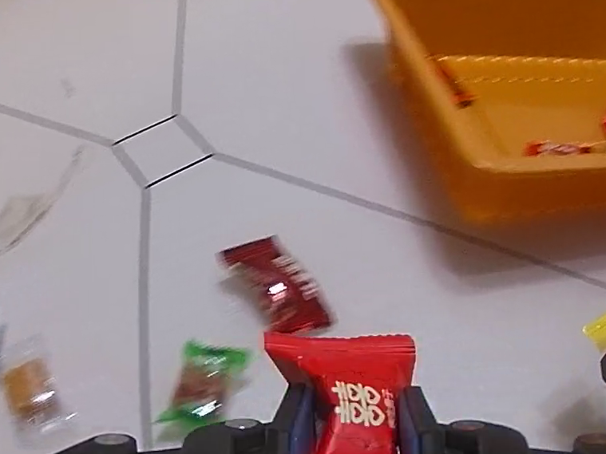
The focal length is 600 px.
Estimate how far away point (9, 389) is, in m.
0.223
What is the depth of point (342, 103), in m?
0.384
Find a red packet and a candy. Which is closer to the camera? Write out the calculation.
Red packet: at (357, 377), depth ≈ 15.5 cm
Candy: at (291, 298), depth ≈ 26.9 cm
Comparison: 15.5 < 26.9
Closer to the camera: red packet
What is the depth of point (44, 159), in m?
0.320
